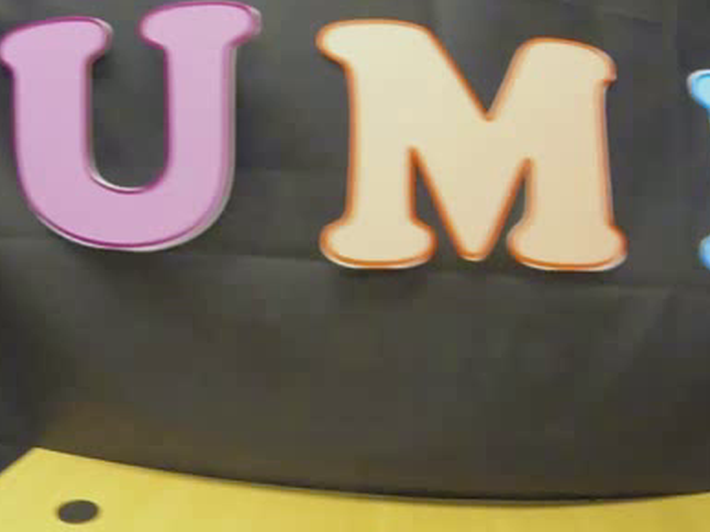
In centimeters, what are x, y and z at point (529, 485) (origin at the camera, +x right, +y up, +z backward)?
(22.5, -29.2, -65.1)

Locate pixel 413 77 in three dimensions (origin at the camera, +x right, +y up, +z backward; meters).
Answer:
(0.066, 0.212, -0.559)

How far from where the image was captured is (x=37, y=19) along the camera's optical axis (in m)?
0.54

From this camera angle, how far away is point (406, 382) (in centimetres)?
62.1

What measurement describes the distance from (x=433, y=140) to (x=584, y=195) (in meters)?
0.17

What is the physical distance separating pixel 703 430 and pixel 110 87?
0.83m

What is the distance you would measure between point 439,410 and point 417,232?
22.3 centimetres

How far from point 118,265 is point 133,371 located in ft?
0.46

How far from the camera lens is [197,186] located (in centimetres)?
57.4

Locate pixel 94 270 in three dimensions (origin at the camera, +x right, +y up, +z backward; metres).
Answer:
(-0.280, -0.003, -0.590)

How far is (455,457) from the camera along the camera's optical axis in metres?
0.64

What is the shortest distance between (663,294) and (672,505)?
32.6cm

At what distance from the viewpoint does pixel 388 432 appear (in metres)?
0.63

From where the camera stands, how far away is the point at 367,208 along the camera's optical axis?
581 mm

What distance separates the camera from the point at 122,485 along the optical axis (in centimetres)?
61.5

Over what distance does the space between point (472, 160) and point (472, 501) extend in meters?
0.45

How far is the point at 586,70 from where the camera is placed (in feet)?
1.84

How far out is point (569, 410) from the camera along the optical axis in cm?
63.3
